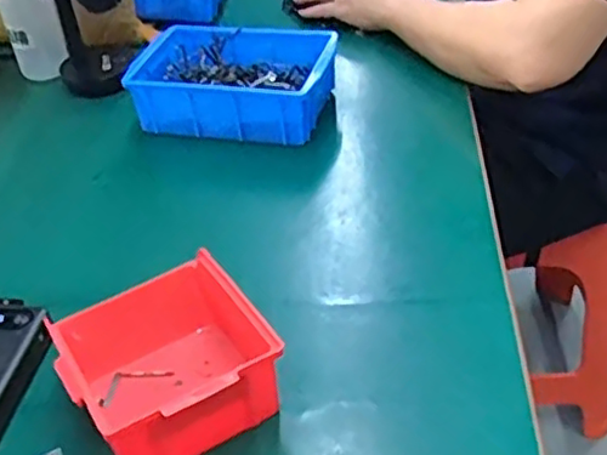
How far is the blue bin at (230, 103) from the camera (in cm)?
80.3
